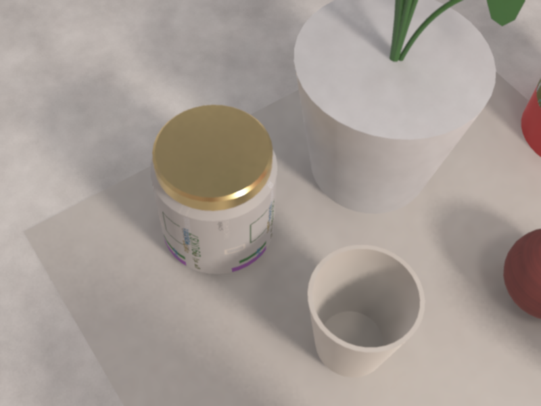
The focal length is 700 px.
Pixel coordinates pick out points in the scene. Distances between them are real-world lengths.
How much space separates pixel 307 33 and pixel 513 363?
27.7 cm

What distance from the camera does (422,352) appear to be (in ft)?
1.647

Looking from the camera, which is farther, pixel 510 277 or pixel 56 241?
pixel 56 241

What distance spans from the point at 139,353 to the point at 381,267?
0.181 metres

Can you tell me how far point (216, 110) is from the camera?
19.02 inches

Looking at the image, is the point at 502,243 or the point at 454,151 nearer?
the point at 502,243

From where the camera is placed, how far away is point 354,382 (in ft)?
1.605

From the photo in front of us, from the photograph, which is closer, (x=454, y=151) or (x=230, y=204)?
(x=230, y=204)

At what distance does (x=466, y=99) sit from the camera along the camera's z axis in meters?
0.465

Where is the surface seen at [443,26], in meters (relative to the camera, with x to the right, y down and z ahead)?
(0.124, -0.127, 0.502)

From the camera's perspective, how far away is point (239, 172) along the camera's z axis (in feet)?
1.496

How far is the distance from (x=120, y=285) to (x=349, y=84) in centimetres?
22.4

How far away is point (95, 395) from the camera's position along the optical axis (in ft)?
1.578

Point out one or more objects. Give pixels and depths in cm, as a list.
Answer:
- jar [215,187]: 44.9 cm

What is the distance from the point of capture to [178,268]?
0.533 m

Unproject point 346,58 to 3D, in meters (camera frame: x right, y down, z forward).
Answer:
(0.052, -0.100, 0.483)

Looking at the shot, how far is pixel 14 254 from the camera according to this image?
0.537 metres

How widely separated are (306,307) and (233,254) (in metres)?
0.069
